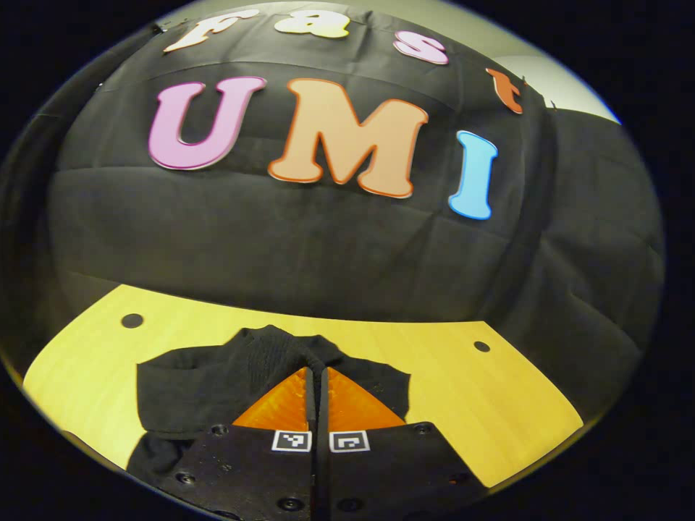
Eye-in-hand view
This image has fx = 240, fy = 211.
camera-to-spot at pixel (278,258) minus camera-to-black garment at (198,383), in centimetres? Leave out the unit.
=> 25.8
What's the distance to the spot at pixel (381,261) from the camera position, in centimetres? Leave out the unit.
=> 55.7
How much distance separates the camera from the spot at pixel (313,124), in centimetres? Leave out the unit.
=> 40.2
What distance is the spot at pixel (293,266) from the camera at, in centimetres? Leave out the unit.
=> 49.5
